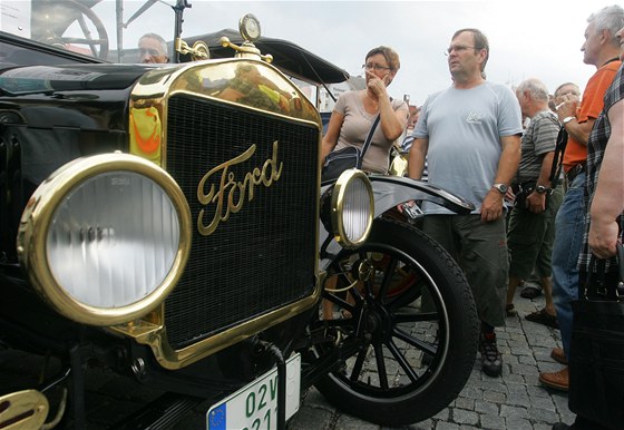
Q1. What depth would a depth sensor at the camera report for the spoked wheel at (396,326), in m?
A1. Its depth is about 2.5 meters.

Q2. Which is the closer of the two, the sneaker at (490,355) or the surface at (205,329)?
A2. Going with the surface at (205,329).

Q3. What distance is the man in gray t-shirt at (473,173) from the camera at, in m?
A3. About 3.0 meters.

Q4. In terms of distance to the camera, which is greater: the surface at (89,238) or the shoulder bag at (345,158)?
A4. The farther one is the shoulder bag at (345,158).

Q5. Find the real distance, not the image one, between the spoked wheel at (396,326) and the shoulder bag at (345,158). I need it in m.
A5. Roughly 0.8 meters in a straight line.

